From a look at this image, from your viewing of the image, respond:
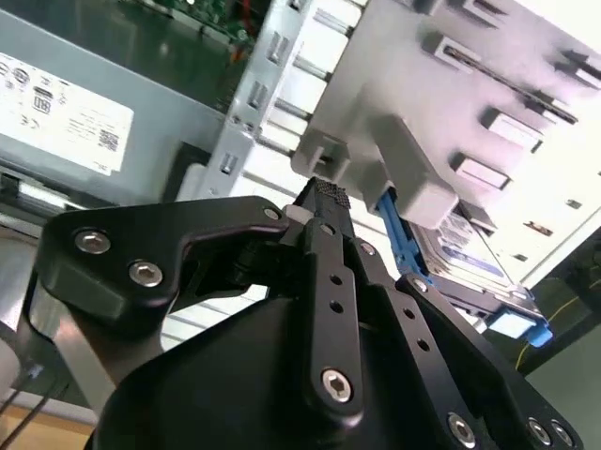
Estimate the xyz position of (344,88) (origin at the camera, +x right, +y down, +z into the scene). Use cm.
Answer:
(4.0, -11.9, 32.7)

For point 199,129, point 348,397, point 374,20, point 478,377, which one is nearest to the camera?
point 348,397

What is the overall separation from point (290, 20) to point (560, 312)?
1928 mm

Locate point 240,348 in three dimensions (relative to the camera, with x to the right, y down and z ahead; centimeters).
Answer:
(-1.1, 2.4, 7.1)

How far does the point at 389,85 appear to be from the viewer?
0.325 meters

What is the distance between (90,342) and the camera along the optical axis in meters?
0.065

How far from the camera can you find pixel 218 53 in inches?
10.78

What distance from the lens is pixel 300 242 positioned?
11.5 centimetres

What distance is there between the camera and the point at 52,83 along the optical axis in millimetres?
179

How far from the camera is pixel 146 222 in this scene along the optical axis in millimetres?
84

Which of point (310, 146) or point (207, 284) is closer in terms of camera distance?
point (207, 284)

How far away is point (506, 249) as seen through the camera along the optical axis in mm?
430

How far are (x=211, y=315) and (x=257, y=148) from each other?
243mm

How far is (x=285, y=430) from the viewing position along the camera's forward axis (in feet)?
0.198

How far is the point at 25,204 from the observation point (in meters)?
0.204

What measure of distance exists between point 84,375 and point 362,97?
0.314 metres

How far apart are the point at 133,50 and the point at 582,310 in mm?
1994

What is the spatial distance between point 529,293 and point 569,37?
0.696 ft

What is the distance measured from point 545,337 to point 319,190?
0.220 m

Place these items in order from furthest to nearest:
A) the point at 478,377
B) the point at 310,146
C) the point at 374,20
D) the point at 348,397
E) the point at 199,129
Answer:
the point at 310,146 > the point at 374,20 > the point at 199,129 > the point at 478,377 > the point at 348,397

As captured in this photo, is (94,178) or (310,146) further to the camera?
(310,146)

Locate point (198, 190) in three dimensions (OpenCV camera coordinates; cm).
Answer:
(-5.3, -1.7, 19.6)

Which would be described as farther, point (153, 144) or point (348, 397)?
point (153, 144)
